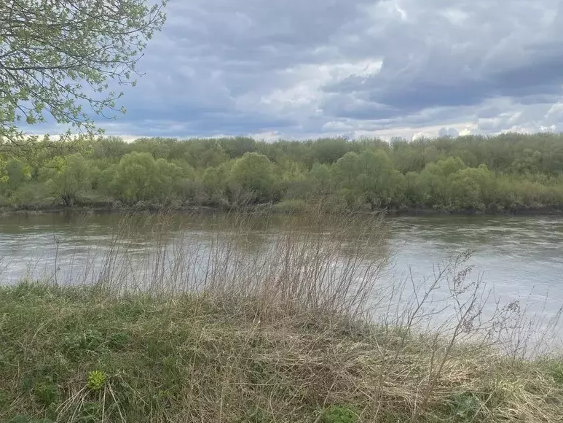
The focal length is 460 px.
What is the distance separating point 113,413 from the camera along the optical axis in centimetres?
378

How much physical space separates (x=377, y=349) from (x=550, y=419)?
1627mm

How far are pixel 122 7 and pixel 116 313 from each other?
10.8ft

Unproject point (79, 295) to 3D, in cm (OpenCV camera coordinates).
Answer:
(-272, 112, 633)

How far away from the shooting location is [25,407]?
12.4 feet

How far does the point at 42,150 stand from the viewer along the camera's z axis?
528cm

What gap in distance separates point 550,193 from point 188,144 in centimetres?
4670

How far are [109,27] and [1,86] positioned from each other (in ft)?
3.94

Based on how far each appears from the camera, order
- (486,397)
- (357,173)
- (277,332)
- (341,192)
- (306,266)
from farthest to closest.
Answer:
(357,173) > (341,192) > (306,266) > (277,332) > (486,397)

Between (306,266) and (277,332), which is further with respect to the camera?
(306,266)

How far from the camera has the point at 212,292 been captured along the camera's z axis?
5.88m

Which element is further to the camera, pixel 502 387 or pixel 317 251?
pixel 317 251

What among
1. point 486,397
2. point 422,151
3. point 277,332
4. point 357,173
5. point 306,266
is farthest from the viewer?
point 422,151

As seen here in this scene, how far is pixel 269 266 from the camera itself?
6130 millimetres

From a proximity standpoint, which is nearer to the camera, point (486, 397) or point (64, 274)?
point (486, 397)

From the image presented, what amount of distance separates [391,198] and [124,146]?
3662 cm

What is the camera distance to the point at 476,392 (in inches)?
156

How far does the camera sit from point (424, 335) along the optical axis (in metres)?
5.86

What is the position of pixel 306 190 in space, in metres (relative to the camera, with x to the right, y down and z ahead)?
(0.42, -0.35, 7.75)

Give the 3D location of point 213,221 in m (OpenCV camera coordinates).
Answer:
(-1.06, 0.15, 7.24)

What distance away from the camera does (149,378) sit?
406 cm

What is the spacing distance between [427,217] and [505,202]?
29.9 ft

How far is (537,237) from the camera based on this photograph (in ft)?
86.1
